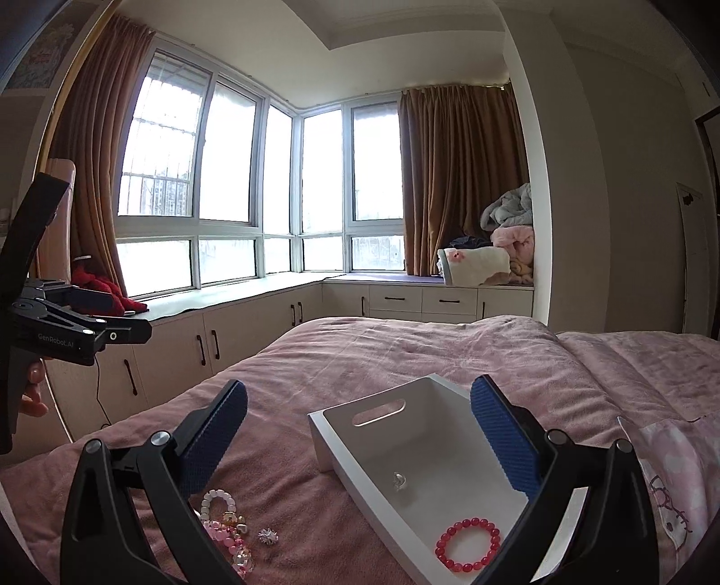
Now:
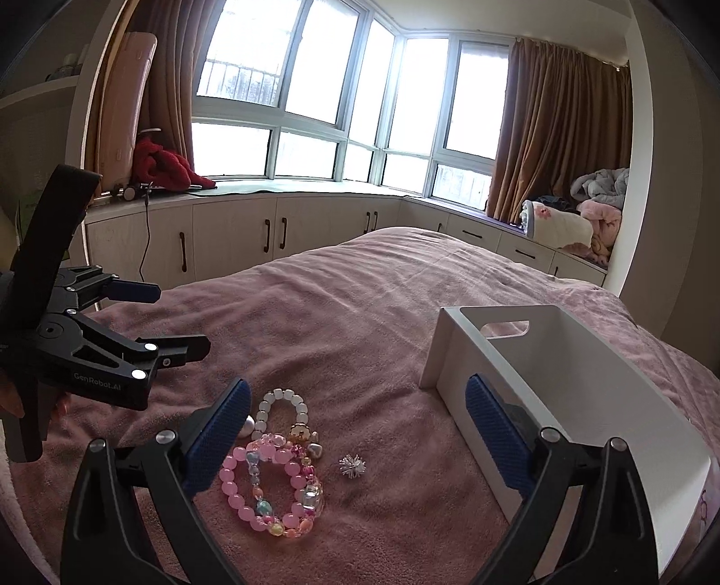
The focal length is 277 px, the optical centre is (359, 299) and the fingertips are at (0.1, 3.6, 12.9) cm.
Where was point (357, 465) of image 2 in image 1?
[270, 535]
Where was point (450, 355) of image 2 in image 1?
[325, 450]
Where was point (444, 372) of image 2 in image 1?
[330, 460]
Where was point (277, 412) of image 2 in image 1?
[215, 506]
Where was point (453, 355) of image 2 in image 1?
[325, 451]
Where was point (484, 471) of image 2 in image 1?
[375, 529]
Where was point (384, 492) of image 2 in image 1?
[293, 552]
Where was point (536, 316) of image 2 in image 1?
[411, 391]
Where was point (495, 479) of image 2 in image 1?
[383, 535]
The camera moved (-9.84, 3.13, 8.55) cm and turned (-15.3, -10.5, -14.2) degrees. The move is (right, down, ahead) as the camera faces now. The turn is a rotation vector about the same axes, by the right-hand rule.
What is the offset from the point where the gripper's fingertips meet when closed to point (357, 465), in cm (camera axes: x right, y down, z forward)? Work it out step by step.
Same point in image 1: (270, 535)
Lens distortion: too large to triangulate
Depth by eye: about 18.3 cm
Right of the camera: about -0.2 cm
Down from the camera: about 12.5 cm
Offset = (right, down, depth) - fingertips = (-0.2, 12.5, 18.3) - (0.1, 3.6, 12.9) = (-0.3, 8.9, 5.4) cm
Between the fingers? no
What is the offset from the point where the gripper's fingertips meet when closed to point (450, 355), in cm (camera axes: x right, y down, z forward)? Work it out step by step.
Same point in image 1: (325, 450)
Lens distortion: too large to triangulate
Depth by eye: about 25.0 cm
Right of the camera: about 8.6 cm
Down from the camera: about 5.3 cm
Offset = (right, down, depth) - fingertips = (8.6, 5.3, 25.0) - (0.1, 3.6, 12.9) = (8.5, 1.7, 12.1) cm
Between the fingers? no
